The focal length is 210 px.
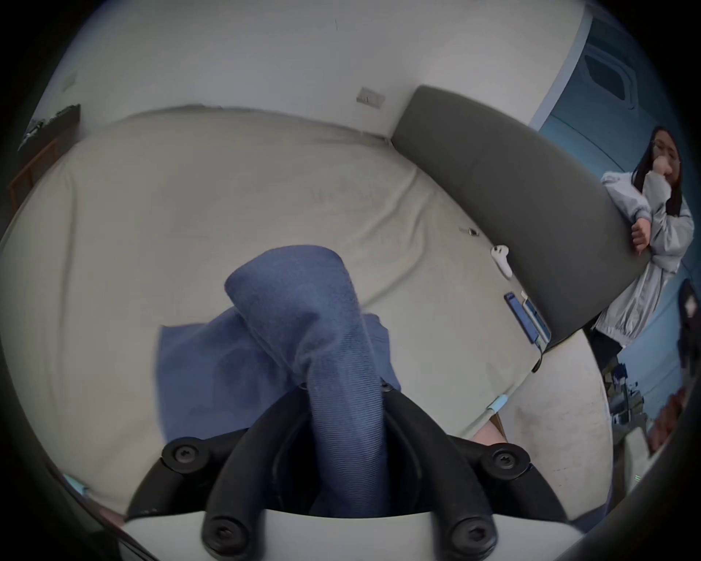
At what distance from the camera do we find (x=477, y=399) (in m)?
0.246

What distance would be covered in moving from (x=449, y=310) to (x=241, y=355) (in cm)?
32.4

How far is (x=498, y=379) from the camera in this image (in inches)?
11.25

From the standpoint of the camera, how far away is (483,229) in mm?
709

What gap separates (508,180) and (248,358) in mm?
914

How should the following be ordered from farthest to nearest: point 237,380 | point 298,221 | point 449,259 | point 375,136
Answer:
1. point 375,136
2. point 449,259
3. point 298,221
4. point 237,380

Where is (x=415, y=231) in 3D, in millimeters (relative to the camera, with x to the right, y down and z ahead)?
(152, -119, 466)

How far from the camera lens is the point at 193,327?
169mm

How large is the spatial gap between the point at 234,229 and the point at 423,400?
1.136ft

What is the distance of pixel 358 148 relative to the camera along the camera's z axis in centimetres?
77.6

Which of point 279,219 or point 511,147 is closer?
point 279,219

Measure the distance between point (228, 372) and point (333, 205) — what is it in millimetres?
350

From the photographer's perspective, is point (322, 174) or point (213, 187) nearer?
point (213, 187)

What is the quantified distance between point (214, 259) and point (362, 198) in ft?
1.178

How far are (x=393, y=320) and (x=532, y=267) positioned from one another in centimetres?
62.8

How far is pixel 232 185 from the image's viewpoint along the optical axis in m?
0.327

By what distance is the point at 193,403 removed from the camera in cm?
12.0

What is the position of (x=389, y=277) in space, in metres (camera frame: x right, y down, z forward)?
(0.063, -0.007, 0.331)

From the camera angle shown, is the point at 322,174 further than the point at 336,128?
No

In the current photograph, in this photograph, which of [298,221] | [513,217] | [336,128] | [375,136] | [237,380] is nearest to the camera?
[237,380]

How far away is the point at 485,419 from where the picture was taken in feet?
0.726

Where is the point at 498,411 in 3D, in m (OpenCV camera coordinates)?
(0.243, 0.213, 0.240)

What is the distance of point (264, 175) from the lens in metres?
0.386
